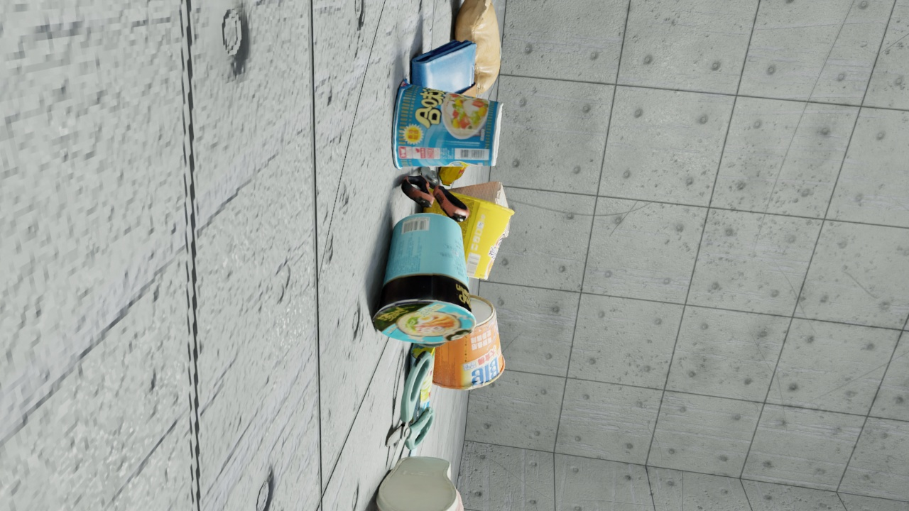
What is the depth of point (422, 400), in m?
1.03
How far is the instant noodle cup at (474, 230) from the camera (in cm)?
95.5
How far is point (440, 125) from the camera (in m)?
0.67
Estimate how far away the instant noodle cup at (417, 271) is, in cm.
72.1
